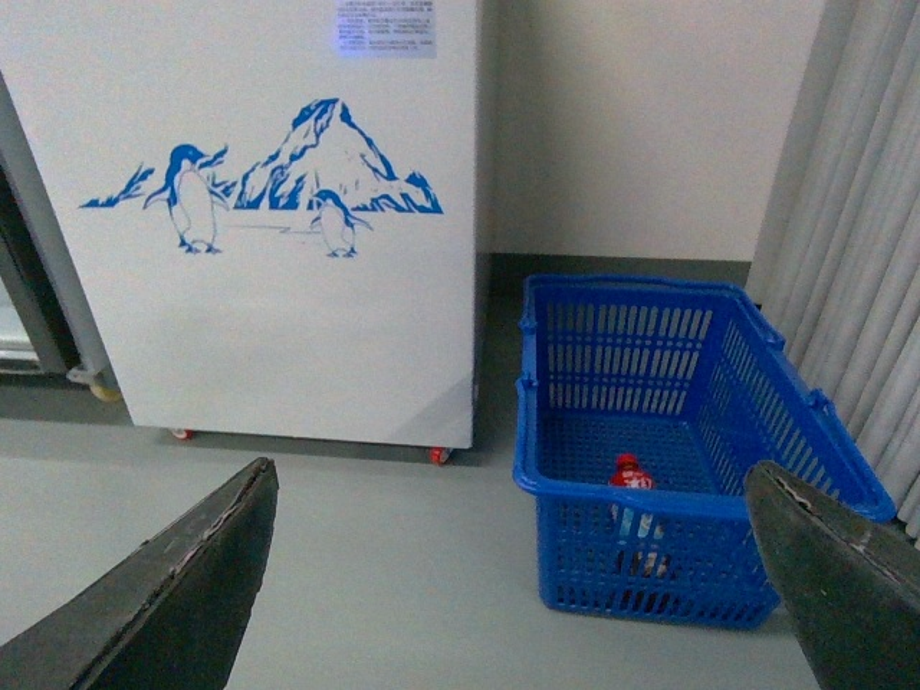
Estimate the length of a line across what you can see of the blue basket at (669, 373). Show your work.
Physical size ≈ 32.9 cm
Edges: (518, 441), (867, 465)
Apparent size = √((867 − 518)² + (465 − 441)²) = 350 px
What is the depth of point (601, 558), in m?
0.63
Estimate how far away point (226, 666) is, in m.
0.08
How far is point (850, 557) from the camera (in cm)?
7.6
